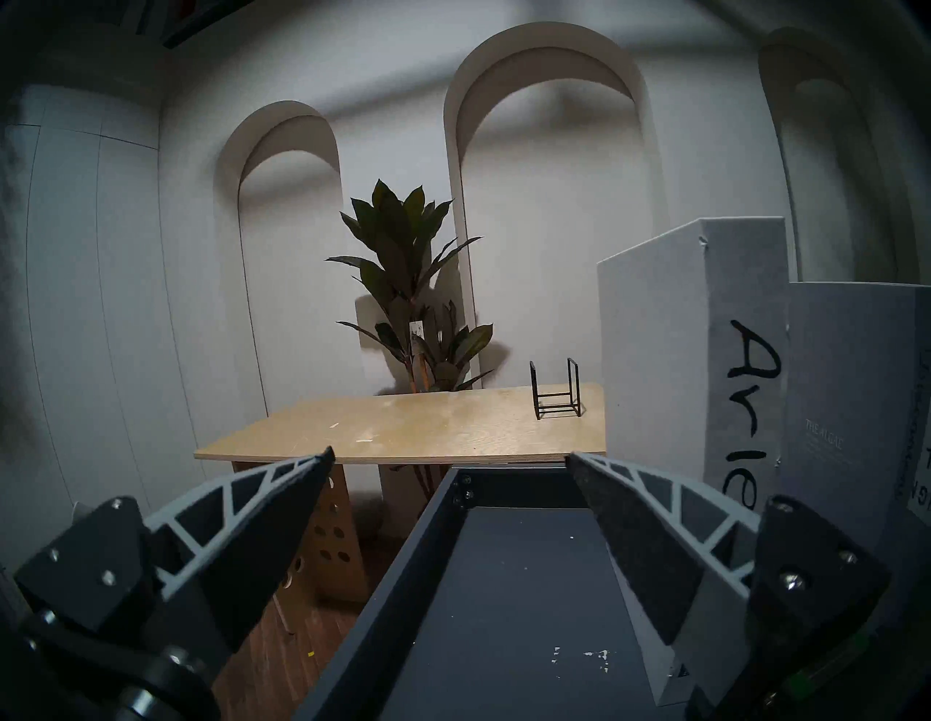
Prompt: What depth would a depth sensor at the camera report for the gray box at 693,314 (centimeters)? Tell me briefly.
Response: About 14.1 cm.

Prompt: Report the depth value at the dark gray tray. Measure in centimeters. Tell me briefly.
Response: Around 28.1 cm.

